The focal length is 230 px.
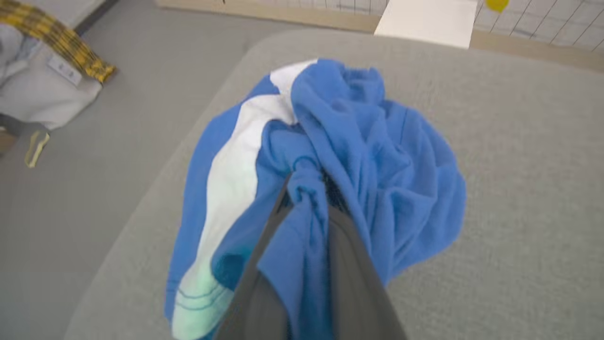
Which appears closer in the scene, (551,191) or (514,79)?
(551,191)

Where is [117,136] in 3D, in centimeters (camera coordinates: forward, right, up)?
(81.9, -65.9, 8.6)

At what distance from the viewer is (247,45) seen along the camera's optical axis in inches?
34.52

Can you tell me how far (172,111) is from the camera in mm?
815

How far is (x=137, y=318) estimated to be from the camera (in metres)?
0.183

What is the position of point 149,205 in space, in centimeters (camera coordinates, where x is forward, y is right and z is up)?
(23.6, -15.5, -4.6)

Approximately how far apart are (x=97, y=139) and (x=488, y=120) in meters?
1.113

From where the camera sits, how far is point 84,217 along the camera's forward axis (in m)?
0.703

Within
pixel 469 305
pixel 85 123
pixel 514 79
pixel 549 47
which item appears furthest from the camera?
pixel 85 123

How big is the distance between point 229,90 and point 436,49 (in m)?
0.242

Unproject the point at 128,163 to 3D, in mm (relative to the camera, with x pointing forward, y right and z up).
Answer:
(758, -571, -9)

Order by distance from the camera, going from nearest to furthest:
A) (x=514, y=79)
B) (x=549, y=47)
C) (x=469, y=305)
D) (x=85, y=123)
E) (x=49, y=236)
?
(x=469, y=305) < (x=514, y=79) < (x=549, y=47) < (x=49, y=236) < (x=85, y=123)

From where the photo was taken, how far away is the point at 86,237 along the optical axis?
674 mm

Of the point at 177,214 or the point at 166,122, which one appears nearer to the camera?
the point at 177,214

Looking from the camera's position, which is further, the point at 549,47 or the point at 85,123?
the point at 85,123

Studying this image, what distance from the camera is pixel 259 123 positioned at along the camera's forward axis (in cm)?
15.5

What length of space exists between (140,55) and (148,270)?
1.123 metres

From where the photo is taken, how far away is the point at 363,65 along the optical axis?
24.7 cm

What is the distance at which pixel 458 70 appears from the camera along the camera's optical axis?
220mm

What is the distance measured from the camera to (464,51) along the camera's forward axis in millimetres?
233

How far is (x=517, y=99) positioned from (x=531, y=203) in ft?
0.318

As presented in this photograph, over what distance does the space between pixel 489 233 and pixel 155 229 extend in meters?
0.275

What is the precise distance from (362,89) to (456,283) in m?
0.147
